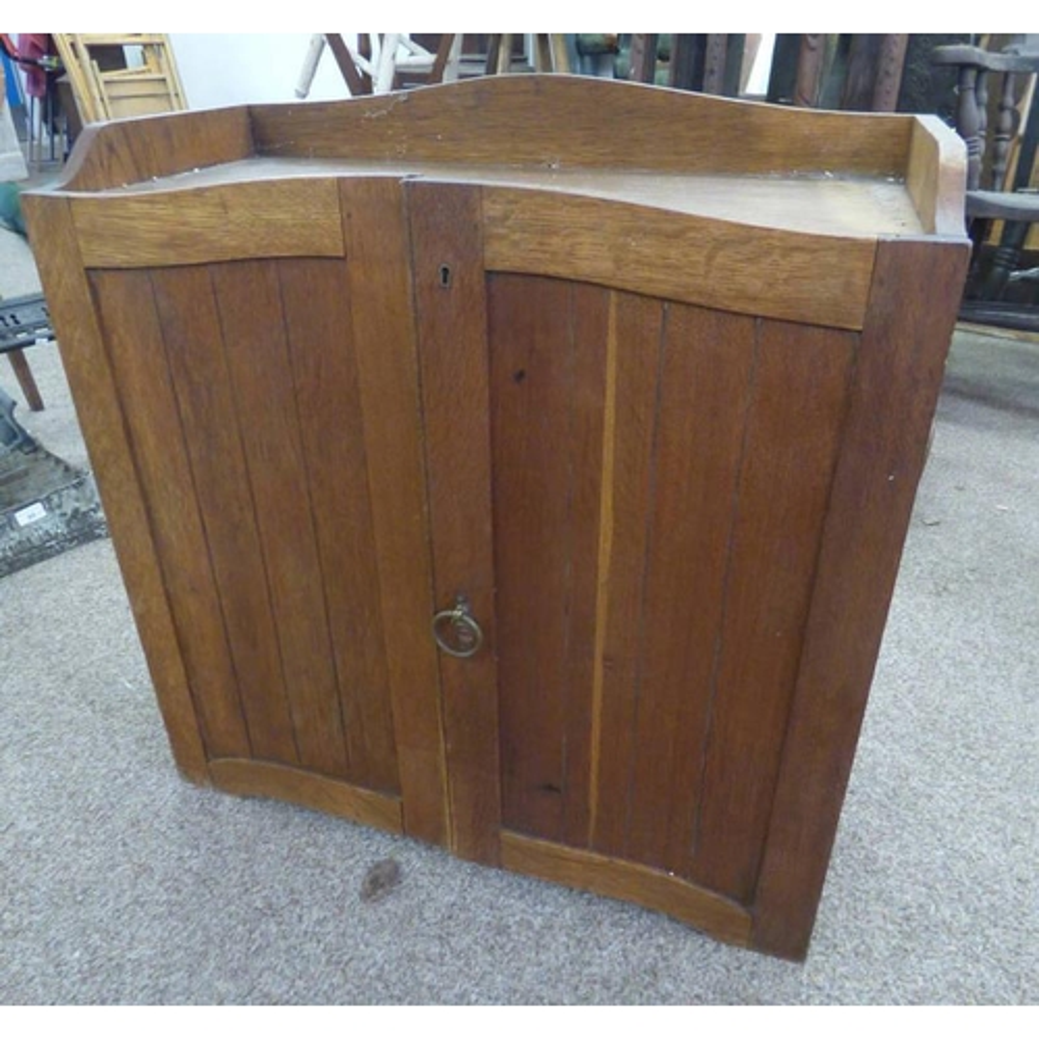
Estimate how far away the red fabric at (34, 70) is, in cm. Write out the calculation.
Endpoints: (34, 33), (33, 96)
Physical span ≈ 35.3 cm
Span in pixels = √((34 − 33)² + (96 − 33)²) = 63 px
Focal length ≈ 860 px
Distance from the camera = focal length × physical span / span in pixels = 860 × 35.3 / 63 = 481.9 cm
